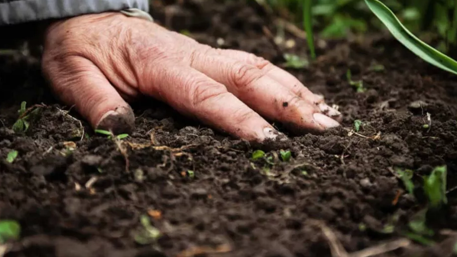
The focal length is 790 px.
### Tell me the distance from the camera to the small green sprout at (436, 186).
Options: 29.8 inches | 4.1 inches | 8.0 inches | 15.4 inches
15.4 inches

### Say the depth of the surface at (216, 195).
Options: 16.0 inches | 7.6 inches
16.0 inches

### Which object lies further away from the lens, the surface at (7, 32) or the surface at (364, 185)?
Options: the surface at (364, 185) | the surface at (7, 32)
the surface at (7, 32)

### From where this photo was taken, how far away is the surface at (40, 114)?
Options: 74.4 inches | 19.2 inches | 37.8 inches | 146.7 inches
19.2 inches

